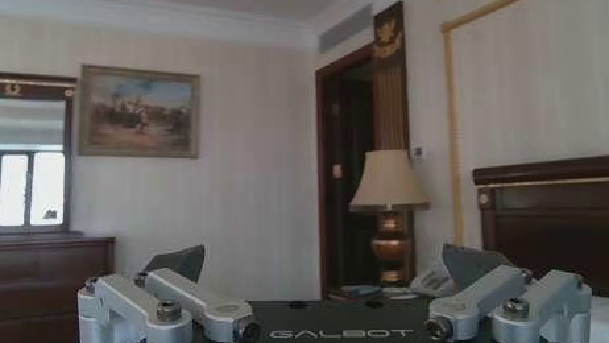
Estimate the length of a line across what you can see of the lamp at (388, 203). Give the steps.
Physical span ≈ 58.2 cm
Edges: (367, 153), (408, 250)
Span in the image = sqrt((408 - 367)^2 + (250 - 153)^2) = 105 px
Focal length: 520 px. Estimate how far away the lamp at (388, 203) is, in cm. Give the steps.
Distance = focal length * physical span / span in the image = 520 * 58.2 / 105 = 288.2 cm
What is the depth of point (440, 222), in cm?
290.1
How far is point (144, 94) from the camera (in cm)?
369.1
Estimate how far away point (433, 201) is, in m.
2.964
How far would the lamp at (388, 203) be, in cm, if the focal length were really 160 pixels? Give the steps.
Distance = focal length * physical span / span in the image = 160 * 58.2 / 105 = 88.7 cm
